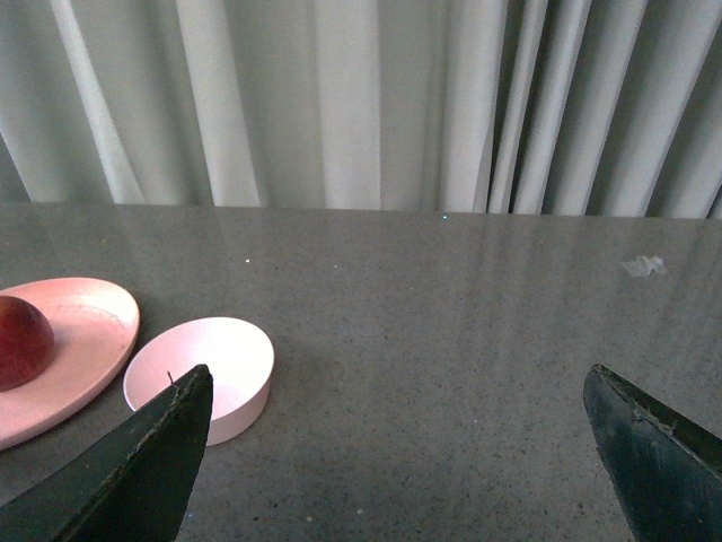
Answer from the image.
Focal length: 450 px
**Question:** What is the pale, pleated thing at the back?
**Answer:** A curtain

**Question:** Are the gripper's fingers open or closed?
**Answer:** The gripper's fingers are open, with a wide gap between them.

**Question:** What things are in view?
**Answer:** A dark red round fruit on a pink plate, a pink bowl, a dark speckled table, a pale curtain and two black gripper fingers.

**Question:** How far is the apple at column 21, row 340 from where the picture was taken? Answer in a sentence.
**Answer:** The depth is 38.8 centimetres.

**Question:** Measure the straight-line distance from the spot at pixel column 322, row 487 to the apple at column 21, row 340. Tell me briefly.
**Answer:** Around 29.1 centimetres.

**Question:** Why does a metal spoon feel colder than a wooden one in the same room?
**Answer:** Metal conducts heat away from your hand faster than wood does.

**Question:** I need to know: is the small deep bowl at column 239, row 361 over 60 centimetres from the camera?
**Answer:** No

